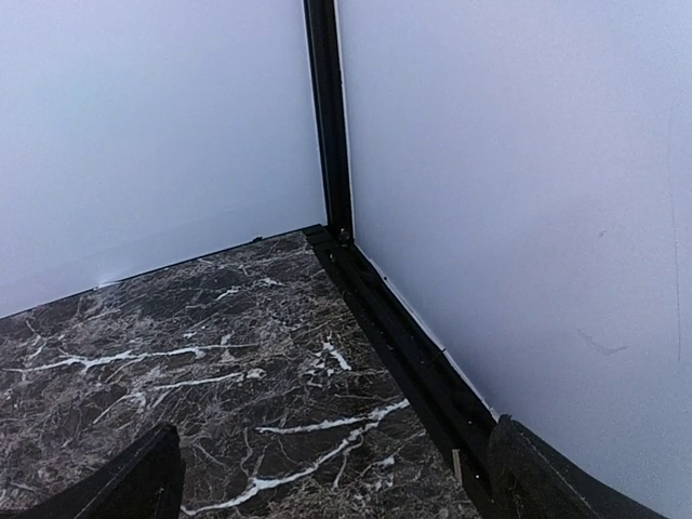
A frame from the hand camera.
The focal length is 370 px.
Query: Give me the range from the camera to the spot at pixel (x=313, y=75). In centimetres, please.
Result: 42.7 cm.
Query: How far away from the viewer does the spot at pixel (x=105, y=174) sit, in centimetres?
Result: 39.8 cm.
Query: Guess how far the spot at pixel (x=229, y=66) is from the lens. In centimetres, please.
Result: 39.4 cm.
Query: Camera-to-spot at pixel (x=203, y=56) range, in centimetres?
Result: 37.6 cm.
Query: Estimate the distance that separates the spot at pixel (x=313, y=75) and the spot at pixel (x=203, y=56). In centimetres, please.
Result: 13.8 cm.
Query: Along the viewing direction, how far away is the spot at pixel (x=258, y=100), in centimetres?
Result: 43.0 cm.
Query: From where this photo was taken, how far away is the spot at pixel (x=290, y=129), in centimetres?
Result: 46.3 cm.
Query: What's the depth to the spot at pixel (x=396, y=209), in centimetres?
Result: 39.6 cm.
